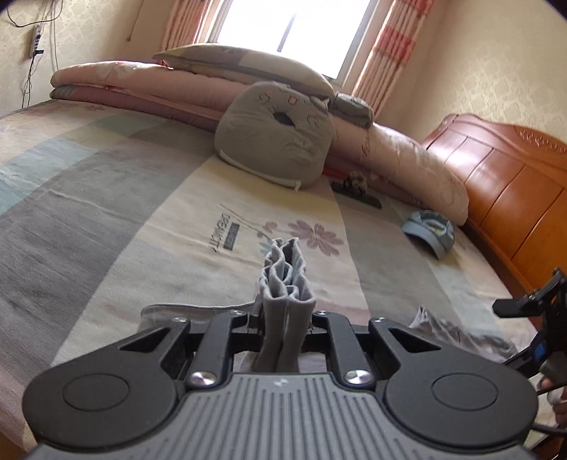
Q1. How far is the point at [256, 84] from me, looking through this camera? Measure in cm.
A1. 68.7

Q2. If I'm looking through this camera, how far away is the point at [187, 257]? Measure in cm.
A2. 32.5

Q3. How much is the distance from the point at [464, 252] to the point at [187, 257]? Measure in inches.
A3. 35.1

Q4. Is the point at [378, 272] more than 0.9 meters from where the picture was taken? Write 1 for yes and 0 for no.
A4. 0

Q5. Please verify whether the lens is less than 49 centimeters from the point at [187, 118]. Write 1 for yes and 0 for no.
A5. 0

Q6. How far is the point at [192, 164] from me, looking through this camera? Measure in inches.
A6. 22.1

